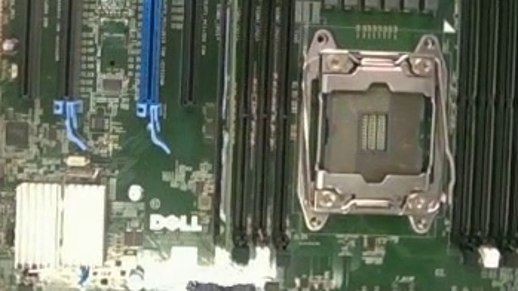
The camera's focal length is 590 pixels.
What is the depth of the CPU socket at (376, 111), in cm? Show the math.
True size ≈ 8.3 cm
Edge pixels: (374, 214), (378, 53)
Size in the image = sqrt((378 - 374)^2 + (214 - 53)^2) = 161 px
Distance = focal length * true size / size in the image = 590 * 8.3 / 161 = 30.4 cm
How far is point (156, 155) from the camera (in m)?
0.301
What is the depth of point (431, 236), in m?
0.306
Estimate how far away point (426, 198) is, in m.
0.301
